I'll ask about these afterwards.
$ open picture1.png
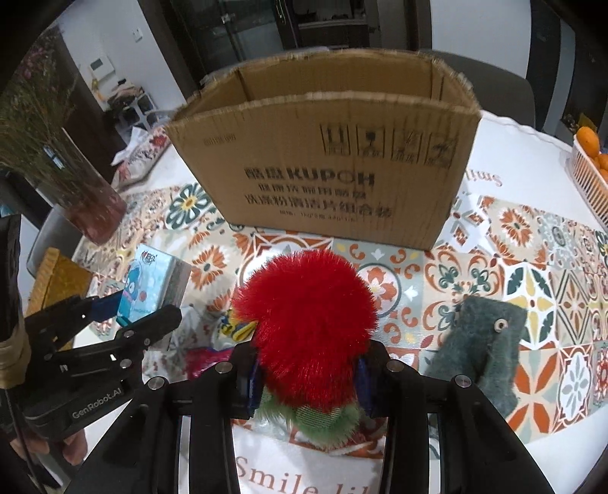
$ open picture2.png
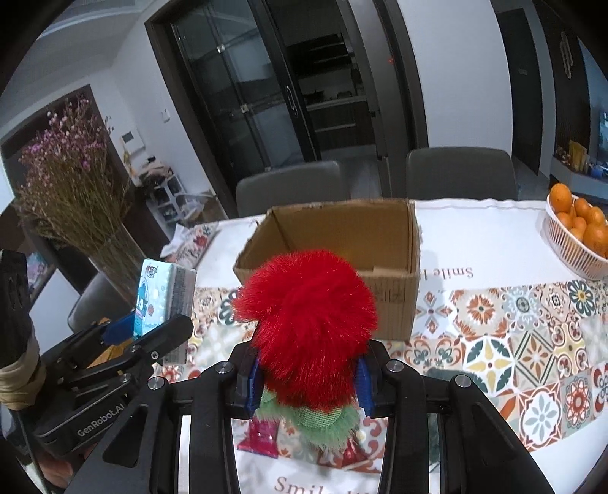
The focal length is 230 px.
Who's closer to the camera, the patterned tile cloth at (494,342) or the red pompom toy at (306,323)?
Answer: The red pompom toy.
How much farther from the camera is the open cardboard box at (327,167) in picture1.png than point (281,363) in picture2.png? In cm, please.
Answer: 6.9 cm.
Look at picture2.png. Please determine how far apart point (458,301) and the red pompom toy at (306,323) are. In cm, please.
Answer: ~35.0 cm.
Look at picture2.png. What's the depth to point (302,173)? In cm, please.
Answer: ~65.1 cm.
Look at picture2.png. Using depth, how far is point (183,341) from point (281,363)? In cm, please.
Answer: ~8.6 cm.
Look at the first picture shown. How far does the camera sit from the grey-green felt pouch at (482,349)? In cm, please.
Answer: ~13.4 cm.
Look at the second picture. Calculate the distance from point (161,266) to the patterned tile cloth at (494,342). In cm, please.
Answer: ~41.4 cm.
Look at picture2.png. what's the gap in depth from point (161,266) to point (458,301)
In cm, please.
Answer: ~19.1 cm.
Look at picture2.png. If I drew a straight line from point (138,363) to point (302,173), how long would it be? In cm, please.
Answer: ~64.4 cm.
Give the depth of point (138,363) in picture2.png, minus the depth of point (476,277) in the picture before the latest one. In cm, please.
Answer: -9.3 cm.
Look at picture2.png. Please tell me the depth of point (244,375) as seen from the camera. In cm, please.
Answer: ~7.5 cm.
